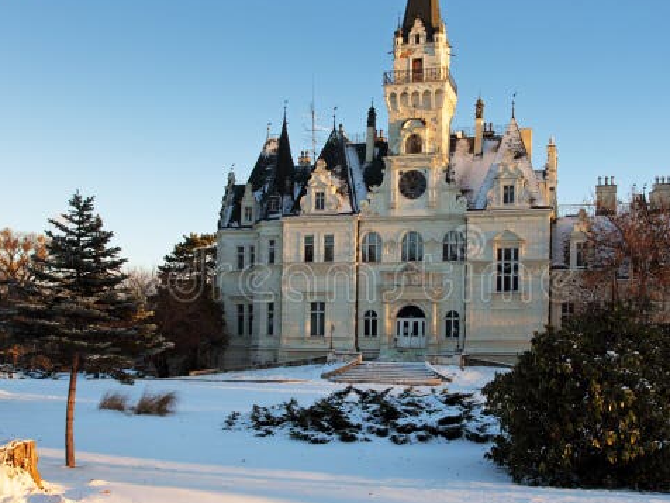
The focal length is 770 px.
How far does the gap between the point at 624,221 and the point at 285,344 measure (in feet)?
70.1

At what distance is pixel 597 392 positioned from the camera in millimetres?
13297

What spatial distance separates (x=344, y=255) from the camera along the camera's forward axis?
151 ft

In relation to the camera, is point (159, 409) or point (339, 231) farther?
point (339, 231)

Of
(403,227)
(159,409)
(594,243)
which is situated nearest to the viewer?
(159,409)

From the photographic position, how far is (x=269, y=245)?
49086 mm

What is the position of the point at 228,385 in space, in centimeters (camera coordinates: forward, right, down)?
(3391, -462, 584)

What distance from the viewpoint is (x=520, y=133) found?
4528cm

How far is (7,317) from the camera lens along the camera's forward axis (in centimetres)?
1550

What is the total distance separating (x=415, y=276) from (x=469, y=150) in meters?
9.09

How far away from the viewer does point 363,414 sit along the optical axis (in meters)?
21.1

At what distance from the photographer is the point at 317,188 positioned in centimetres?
4701

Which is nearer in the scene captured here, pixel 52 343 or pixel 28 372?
pixel 52 343

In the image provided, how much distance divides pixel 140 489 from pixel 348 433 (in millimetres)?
7809

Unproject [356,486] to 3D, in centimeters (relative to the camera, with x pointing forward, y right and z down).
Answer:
(1301, 37, 398)

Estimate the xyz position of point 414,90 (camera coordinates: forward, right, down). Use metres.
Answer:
(46.81, 4.85, -9.75)

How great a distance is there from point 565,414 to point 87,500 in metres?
7.97

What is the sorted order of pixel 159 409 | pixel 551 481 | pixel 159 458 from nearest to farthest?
pixel 551 481
pixel 159 458
pixel 159 409

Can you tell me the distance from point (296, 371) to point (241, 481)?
1089 inches

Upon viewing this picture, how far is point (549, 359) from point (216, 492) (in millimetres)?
6412

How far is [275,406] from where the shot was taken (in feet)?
77.1

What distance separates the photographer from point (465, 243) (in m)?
44.2

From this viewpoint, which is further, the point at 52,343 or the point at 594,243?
the point at 594,243
